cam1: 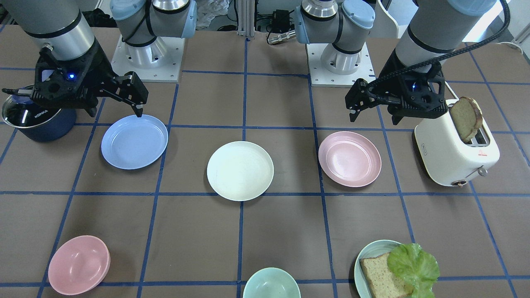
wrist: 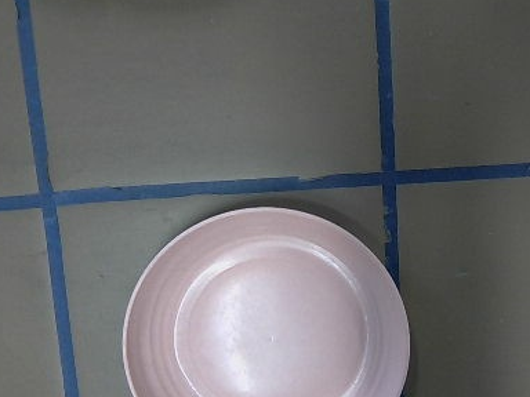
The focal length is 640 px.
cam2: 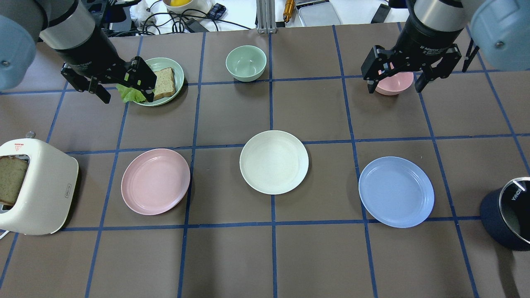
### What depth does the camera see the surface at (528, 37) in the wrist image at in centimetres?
43.7 cm

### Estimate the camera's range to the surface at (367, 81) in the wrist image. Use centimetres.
45.0 cm

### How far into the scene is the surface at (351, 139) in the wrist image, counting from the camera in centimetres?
45.6 cm

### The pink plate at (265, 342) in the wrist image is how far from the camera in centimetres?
47.3 cm

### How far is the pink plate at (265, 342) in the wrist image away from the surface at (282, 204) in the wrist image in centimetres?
10.3 cm

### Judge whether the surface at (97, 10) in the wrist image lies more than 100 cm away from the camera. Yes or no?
No

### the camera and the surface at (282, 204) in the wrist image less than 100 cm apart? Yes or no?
Yes

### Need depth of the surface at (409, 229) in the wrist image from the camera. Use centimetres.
46.0 cm

